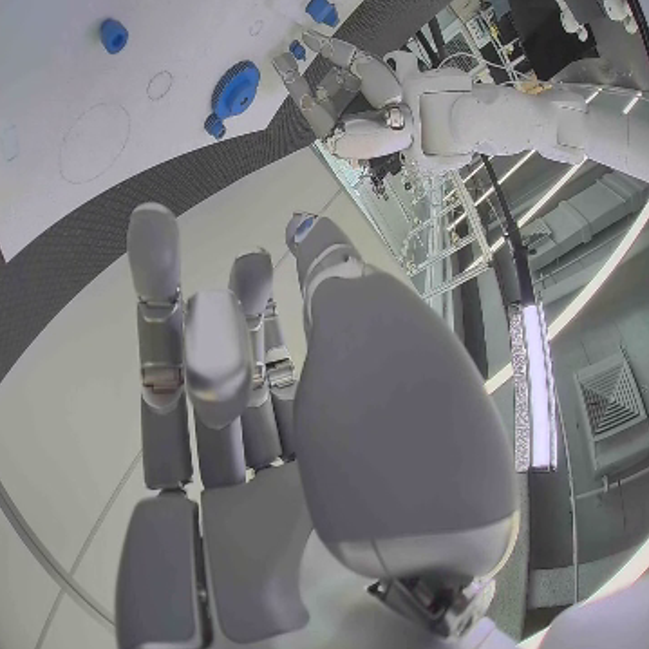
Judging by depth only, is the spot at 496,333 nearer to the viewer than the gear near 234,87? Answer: No
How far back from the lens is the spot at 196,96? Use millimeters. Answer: 174
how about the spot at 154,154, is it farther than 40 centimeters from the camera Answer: No
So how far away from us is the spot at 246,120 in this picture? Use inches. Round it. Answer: 11
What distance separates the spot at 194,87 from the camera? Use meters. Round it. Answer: 0.16
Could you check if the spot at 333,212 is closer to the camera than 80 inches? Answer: Yes
